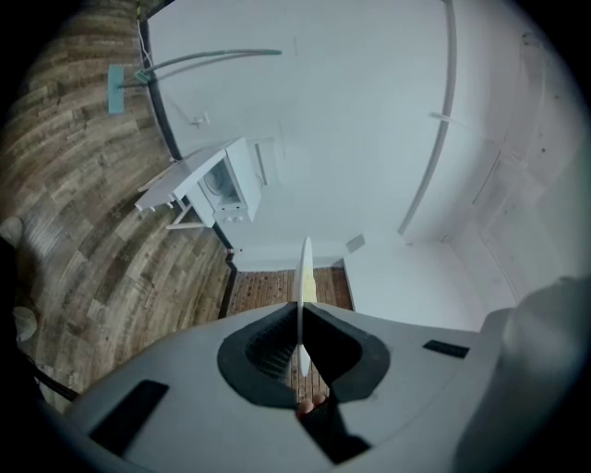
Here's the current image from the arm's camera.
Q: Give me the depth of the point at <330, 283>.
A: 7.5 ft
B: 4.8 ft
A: B
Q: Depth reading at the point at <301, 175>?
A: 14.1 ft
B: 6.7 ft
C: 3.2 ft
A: C
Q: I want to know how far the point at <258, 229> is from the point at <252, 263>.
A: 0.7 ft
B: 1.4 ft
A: B
